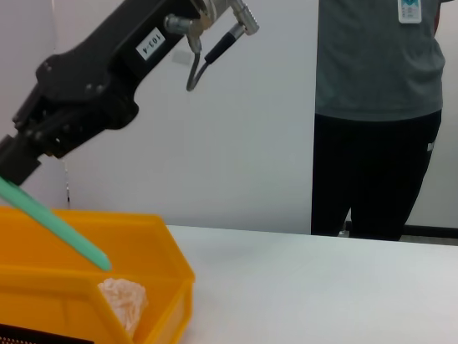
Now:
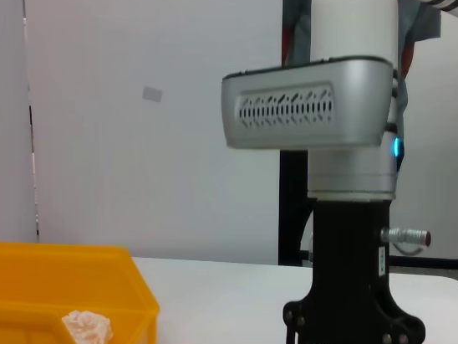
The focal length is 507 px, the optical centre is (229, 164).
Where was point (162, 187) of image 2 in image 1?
[192, 154]
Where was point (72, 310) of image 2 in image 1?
[107, 277]
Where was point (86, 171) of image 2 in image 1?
[116, 138]
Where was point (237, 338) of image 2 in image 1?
[273, 308]
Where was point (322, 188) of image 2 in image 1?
moved
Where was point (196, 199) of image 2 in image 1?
[227, 167]
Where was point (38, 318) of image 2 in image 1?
[75, 286]
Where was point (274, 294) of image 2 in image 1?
[308, 264]
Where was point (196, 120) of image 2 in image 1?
[228, 85]
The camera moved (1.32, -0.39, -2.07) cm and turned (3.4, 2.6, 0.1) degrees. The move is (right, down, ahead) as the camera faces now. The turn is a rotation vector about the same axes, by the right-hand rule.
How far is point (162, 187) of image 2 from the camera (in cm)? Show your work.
Match in image 1: (192, 154)
Lens distortion: small
With the camera's turn undone = (192, 154) rotated by (-3.4, -2.6, -0.1) degrees = (169, 184)
Disparity in x = 169 - 162 = 7 px, too small to triangulate
Depth ≈ 82.4 cm
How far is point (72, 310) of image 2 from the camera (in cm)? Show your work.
Match in image 1: (107, 277)
Lens distortion: small
With the camera's turn undone = (107, 277) rotated by (-3.4, -2.6, -0.1) degrees = (81, 311)
Disparity in x = 81 - 72 = 9 px, too small to triangulate
Depth ≈ 50.7 cm
